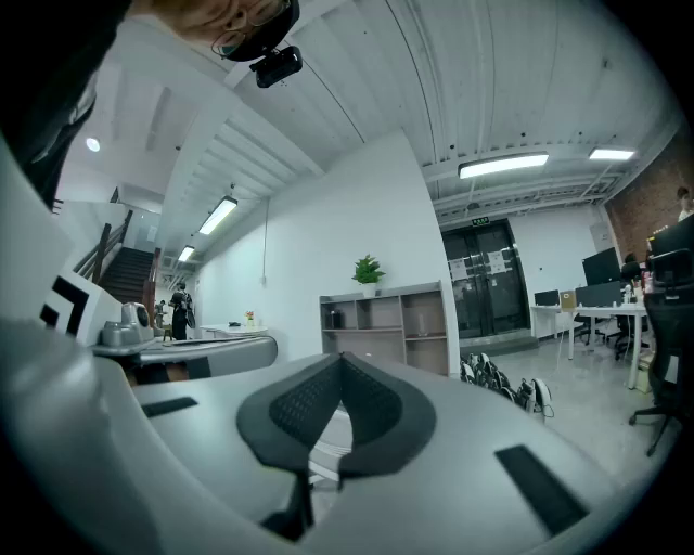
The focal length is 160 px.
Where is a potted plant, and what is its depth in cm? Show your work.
Position in the image: (367, 272)
Opposite edges: (359, 260), (375, 286)
Span in the image = sqrt((375 - 359)^2 + (286 - 260)^2) = 31 px
Actual span ≈ 21.5 cm
Depth = focal length * actual span / span in the image = 160 * 21.5 / 31 = 111.0 cm
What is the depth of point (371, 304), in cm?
118.9
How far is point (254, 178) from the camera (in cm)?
178.3
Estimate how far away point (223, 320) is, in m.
2.37
